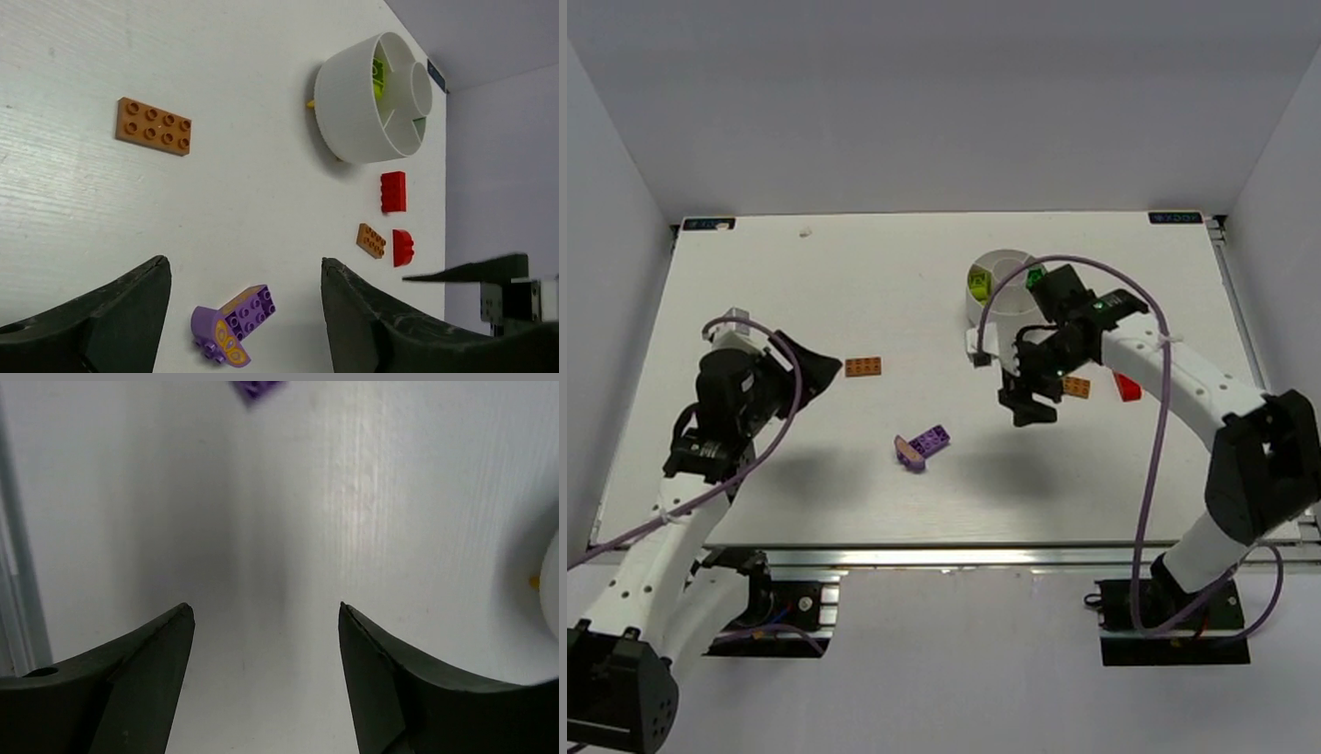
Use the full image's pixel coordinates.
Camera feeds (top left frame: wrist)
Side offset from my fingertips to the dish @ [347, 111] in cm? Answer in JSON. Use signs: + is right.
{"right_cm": 10.5}
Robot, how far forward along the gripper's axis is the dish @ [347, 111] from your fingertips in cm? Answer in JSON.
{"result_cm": 27.5}
